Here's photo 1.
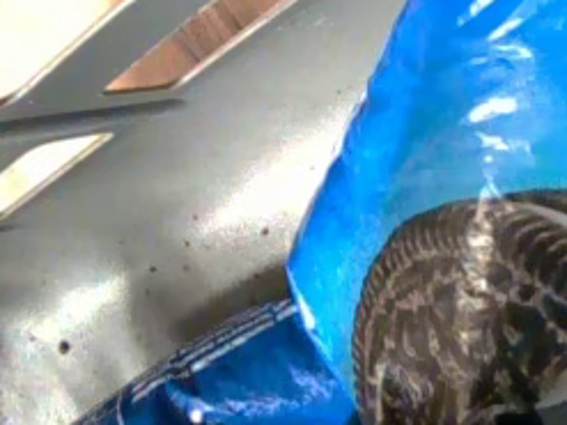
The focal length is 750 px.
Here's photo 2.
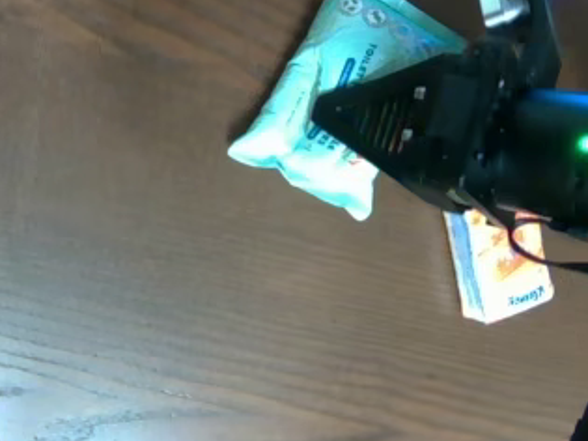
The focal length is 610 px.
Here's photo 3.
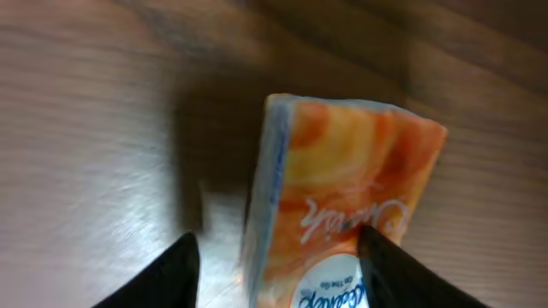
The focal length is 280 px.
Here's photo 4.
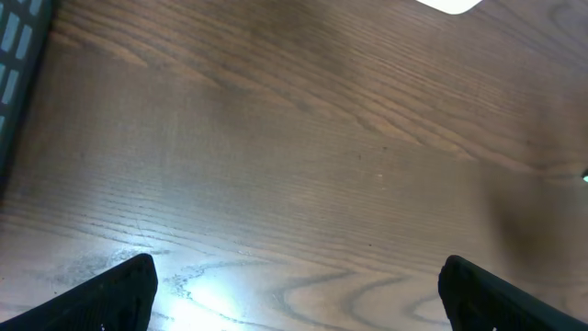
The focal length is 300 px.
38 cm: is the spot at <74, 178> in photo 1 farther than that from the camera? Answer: Nope.
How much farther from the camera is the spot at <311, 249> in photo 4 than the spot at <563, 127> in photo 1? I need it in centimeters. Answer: 28.7
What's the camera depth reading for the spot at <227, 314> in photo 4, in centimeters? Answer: 33.6
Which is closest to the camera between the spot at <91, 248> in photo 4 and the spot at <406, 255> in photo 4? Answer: spot at <91, 248> in photo 4
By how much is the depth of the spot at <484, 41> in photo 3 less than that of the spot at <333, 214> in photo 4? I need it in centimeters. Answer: 26.4
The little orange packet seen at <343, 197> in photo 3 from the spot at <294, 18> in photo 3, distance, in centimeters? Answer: 6.2
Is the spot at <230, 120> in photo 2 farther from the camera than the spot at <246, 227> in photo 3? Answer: Yep.
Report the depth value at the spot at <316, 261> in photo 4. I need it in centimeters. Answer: 36.5
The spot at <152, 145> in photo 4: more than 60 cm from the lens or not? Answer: Nope.
